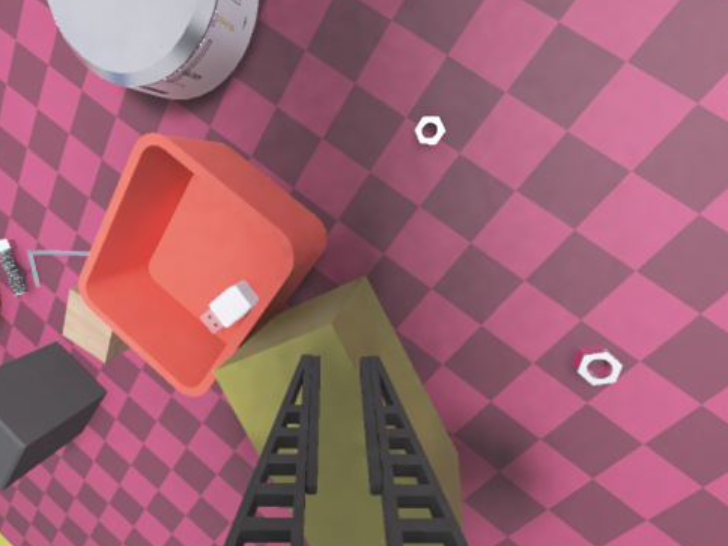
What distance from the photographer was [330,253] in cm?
16.1

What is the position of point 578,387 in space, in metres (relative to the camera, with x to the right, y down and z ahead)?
(0.088, 0.047, 0.156)

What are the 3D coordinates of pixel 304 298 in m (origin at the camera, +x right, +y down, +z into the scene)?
(-0.031, 0.012, 0.170)

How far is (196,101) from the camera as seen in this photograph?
15.2 cm

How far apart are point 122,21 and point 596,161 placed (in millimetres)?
186

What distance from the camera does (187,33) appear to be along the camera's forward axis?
0.111 metres

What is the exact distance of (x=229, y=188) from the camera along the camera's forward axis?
11.9 cm

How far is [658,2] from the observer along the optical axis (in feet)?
0.374

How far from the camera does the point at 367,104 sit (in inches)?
5.45

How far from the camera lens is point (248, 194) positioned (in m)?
0.126

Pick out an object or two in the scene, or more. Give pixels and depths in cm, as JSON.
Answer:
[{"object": "block", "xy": [342, 465], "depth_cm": 12.4}, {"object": "tray", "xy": [194, 254], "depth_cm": 17.3}, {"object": "hex key", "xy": [48, 253], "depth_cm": 19.6}, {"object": "nut", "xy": [423, 124], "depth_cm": 13.2}, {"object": "plug", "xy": [229, 307], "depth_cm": 16.5}]

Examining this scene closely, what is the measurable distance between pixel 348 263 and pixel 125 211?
10.2 centimetres

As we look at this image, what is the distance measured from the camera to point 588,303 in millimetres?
145
